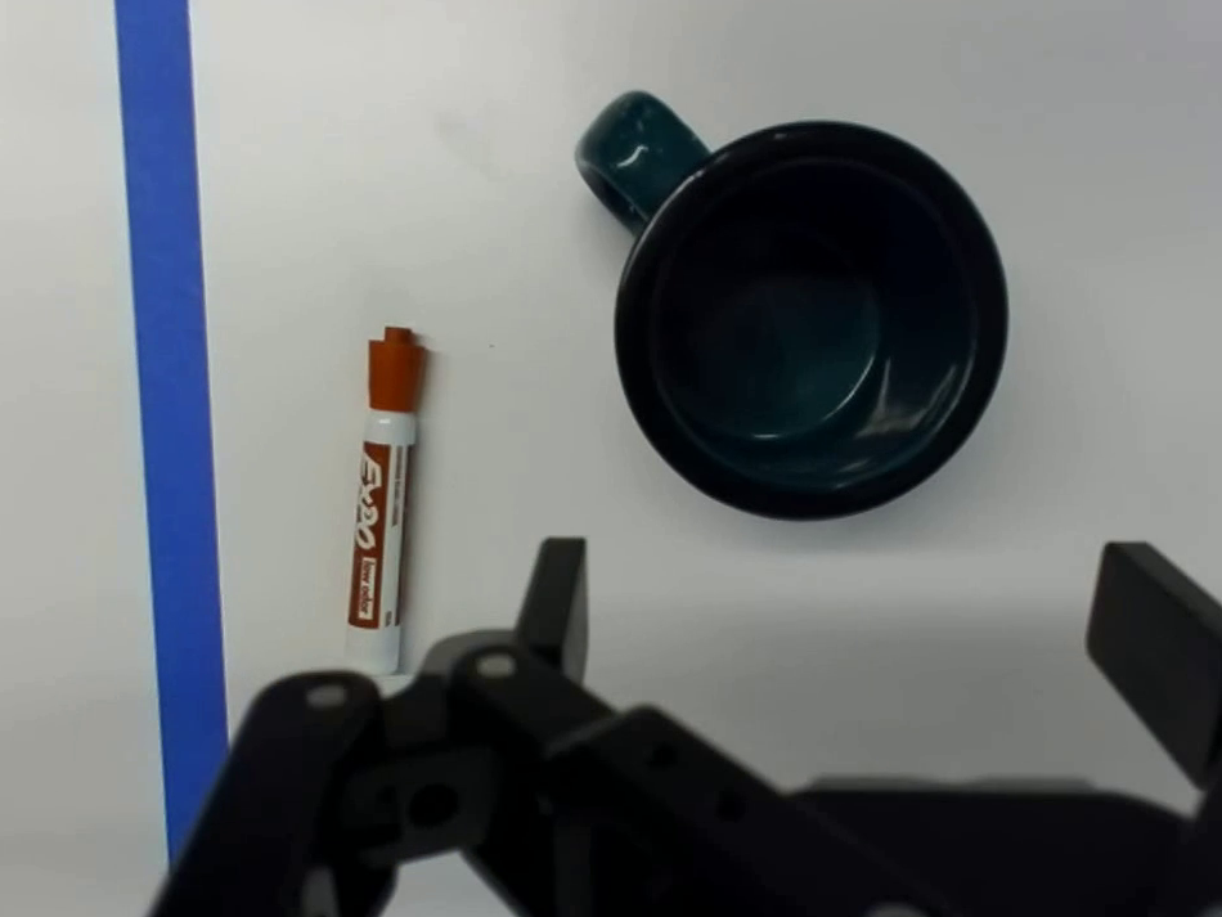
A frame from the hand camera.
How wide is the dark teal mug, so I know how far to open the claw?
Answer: 10.1 cm
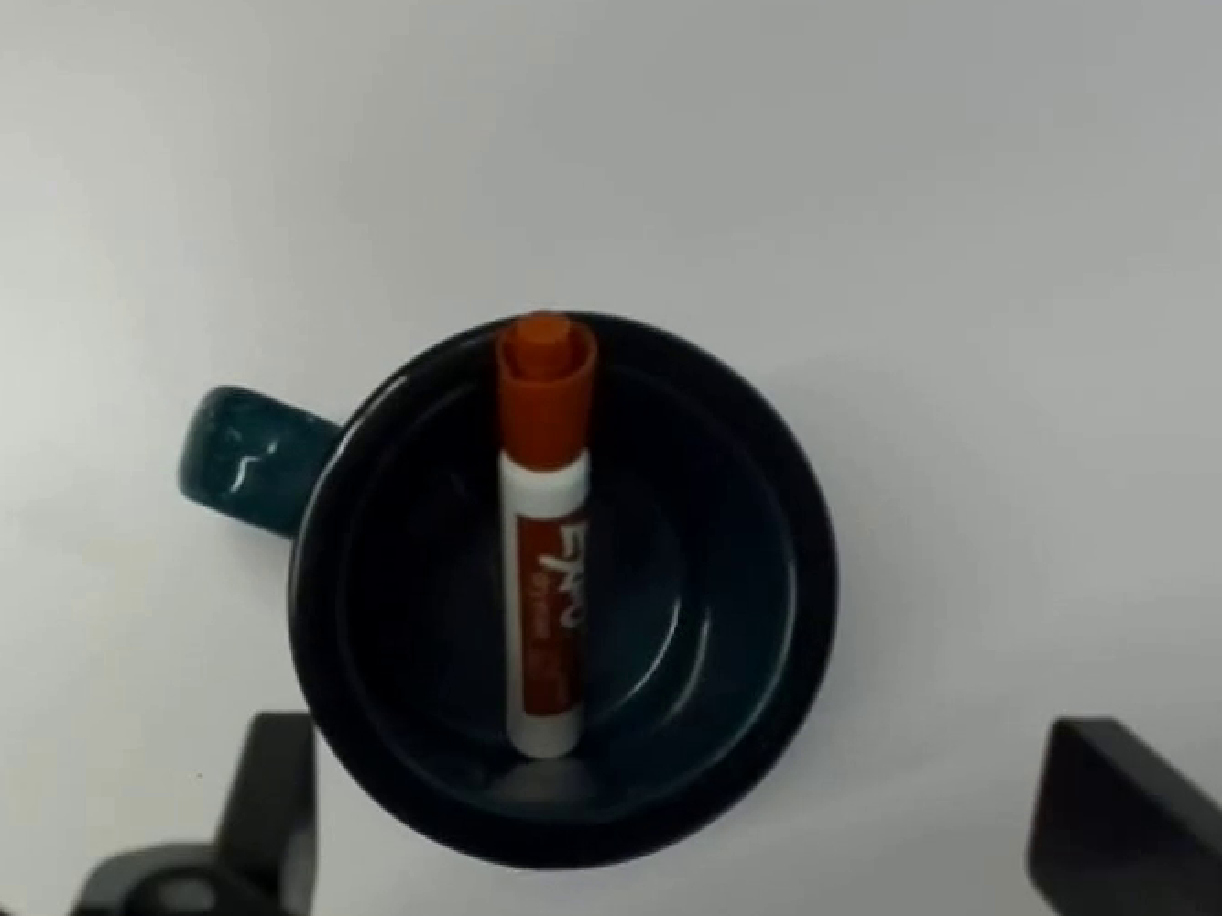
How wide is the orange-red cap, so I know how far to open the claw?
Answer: 1.6 cm
